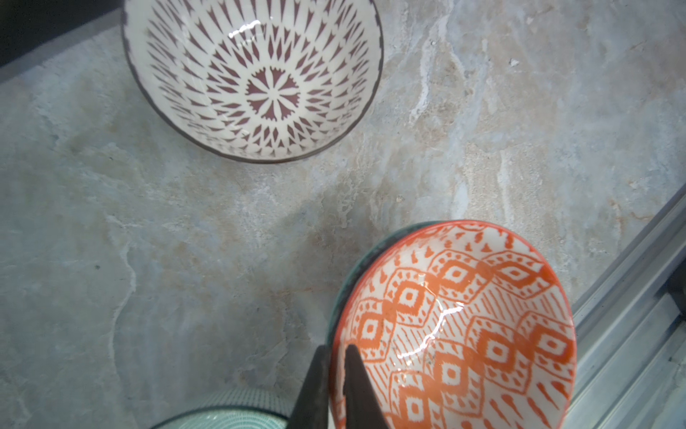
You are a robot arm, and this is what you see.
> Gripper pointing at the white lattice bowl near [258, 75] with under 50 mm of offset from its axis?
No.
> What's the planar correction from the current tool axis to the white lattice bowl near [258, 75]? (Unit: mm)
48 left / 96 up
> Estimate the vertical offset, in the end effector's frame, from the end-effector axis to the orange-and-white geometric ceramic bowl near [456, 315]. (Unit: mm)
22 down
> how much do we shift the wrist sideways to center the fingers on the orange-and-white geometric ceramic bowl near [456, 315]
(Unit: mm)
70 right
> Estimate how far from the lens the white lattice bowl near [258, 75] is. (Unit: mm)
153
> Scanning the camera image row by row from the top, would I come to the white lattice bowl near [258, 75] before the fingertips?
Yes.
